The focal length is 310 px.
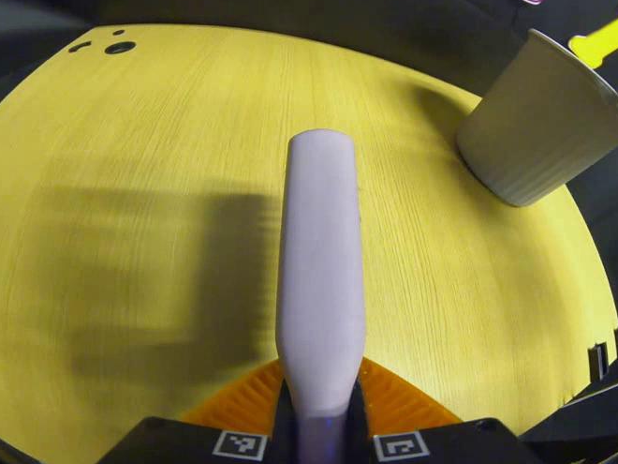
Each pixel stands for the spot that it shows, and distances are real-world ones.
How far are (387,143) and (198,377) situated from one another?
1.144 feet

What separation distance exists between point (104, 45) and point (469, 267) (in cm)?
66.6

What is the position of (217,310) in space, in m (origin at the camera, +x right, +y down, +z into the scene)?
(-0.066, 0.064, 0.201)

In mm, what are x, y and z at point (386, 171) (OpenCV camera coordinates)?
(88, -79, 328)

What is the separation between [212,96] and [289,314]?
322mm

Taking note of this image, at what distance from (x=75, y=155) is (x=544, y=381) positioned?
59.3 centimetres

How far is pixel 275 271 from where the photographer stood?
230 millimetres

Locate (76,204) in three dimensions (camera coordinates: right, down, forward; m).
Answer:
(-0.202, -0.024, 0.201)

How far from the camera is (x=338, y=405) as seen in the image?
96mm

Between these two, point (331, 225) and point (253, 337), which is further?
point (253, 337)

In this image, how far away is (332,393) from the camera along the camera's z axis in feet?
0.32

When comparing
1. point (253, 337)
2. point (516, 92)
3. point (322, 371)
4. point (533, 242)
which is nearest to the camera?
point (322, 371)

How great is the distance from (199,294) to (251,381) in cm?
10.5

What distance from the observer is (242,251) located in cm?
23.0

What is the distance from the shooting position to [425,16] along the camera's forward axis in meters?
0.38

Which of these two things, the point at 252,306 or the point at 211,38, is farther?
the point at 211,38

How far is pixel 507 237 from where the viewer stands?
0.34 metres

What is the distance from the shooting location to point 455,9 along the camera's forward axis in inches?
13.37

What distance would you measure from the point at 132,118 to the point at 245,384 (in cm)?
31.1

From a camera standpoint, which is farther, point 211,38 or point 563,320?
point 211,38

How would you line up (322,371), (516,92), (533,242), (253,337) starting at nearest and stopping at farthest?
1. (322,371)
2. (253,337)
3. (516,92)
4. (533,242)

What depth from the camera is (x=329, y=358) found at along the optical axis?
0.10m

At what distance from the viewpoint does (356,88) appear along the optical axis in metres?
0.41
